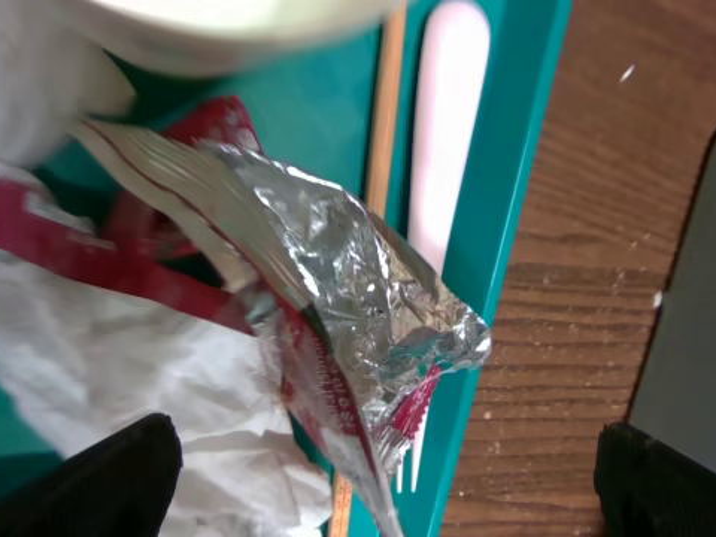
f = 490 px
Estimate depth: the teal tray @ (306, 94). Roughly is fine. 14 centimetres
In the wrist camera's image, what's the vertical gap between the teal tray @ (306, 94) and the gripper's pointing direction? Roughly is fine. Up 6 centimetres
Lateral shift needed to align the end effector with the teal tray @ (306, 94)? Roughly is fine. Left 2 centimetres
